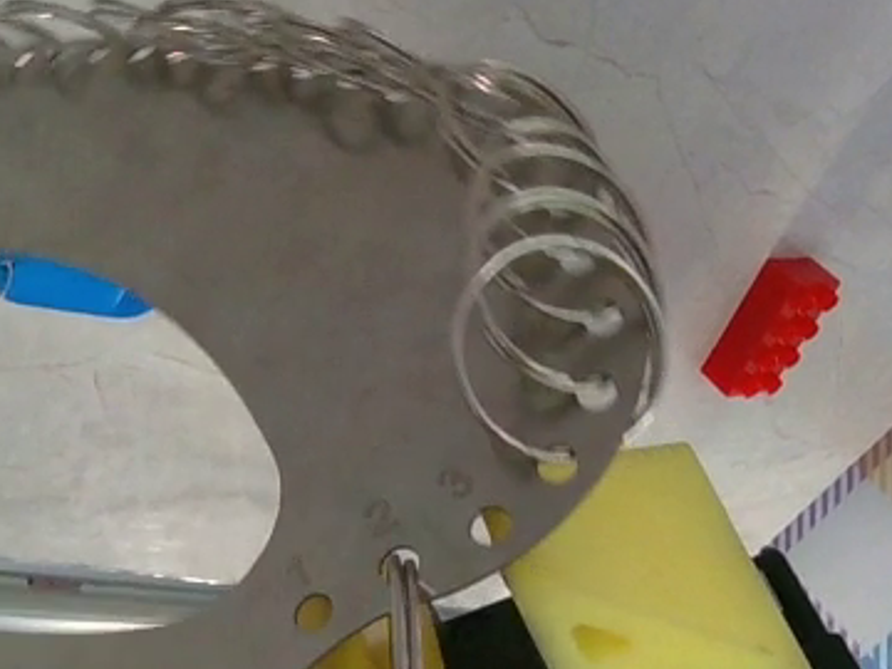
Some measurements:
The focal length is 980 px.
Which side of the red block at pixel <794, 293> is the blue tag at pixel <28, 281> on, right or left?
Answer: left
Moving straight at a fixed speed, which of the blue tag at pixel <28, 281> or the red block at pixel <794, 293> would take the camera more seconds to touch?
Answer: the red block
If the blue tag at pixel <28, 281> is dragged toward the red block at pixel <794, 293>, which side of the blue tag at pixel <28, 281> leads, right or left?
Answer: right
